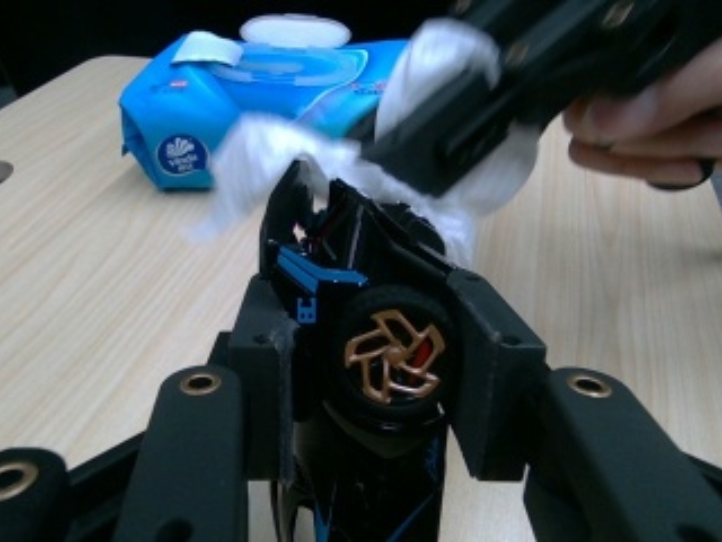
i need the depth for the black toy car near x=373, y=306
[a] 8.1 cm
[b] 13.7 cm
[a]

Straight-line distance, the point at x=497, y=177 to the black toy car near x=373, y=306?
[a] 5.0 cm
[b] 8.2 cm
[b]

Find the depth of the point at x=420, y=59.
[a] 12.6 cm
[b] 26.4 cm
[a]

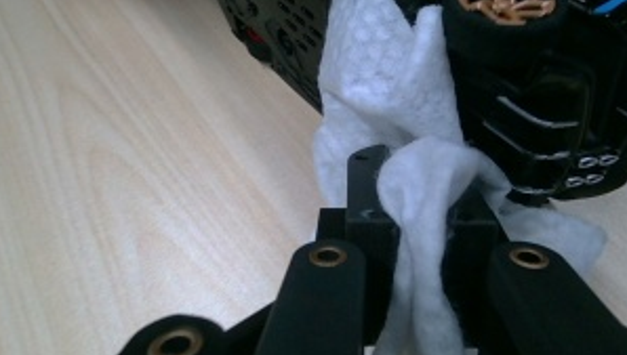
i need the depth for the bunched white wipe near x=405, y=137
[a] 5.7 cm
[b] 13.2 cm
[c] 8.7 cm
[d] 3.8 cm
[c]

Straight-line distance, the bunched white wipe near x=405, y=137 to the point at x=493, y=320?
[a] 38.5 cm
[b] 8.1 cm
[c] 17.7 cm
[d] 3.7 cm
[d]

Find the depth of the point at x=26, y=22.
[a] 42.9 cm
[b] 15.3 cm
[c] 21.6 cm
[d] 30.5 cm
[c]

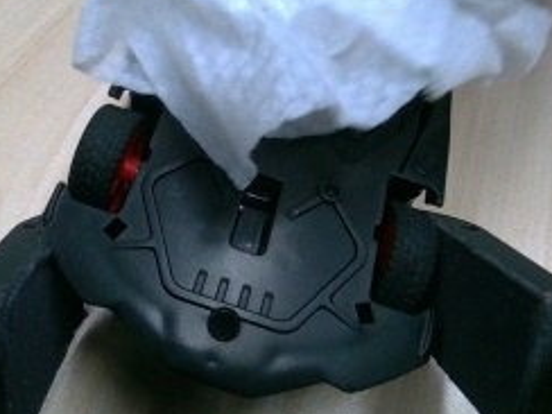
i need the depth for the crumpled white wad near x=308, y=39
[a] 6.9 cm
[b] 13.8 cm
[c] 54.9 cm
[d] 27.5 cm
[a]

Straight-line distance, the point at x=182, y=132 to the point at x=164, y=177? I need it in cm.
0.9 cm

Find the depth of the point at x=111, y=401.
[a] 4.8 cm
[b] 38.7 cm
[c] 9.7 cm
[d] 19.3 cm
[c]

